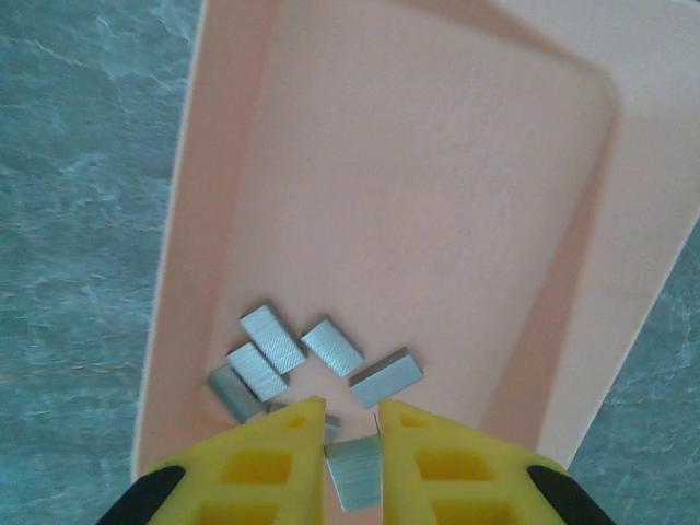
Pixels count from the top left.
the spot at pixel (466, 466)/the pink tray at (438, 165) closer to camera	spot at pixel (466, 466)
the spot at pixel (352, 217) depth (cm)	15.3
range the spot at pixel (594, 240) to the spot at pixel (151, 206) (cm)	16.1
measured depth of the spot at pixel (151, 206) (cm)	14.9
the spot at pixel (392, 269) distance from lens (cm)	15.9
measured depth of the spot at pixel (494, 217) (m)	0.154
